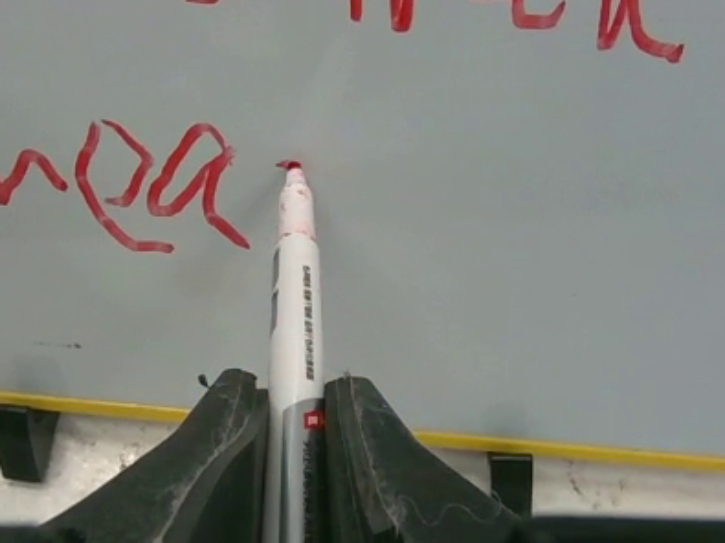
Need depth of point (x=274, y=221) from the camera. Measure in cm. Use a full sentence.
The z-distance from the camera to point (x=274, y=221) is 21.1 cm.
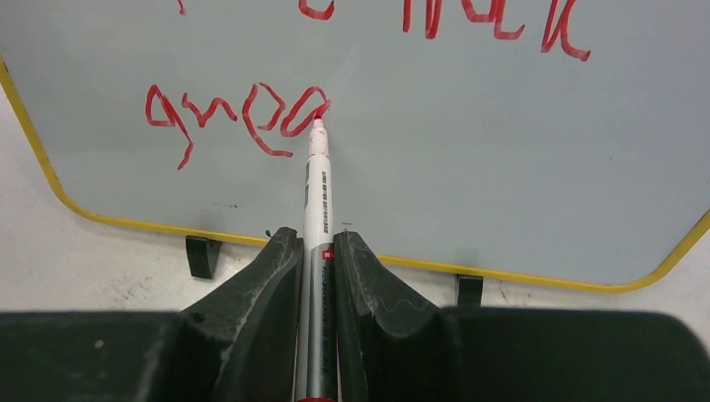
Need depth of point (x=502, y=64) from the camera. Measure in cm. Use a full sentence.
The z-distance from the camera to point (x=502, y=64) is 17.4 cm.
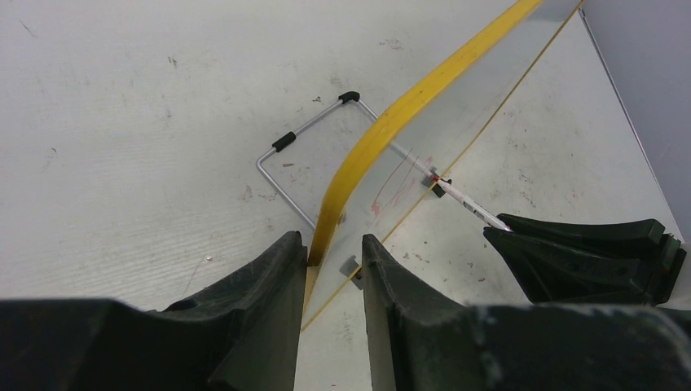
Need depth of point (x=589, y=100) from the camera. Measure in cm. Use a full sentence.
The z-distance from the camera to point (x=589, y=100) is 65.6 cm.
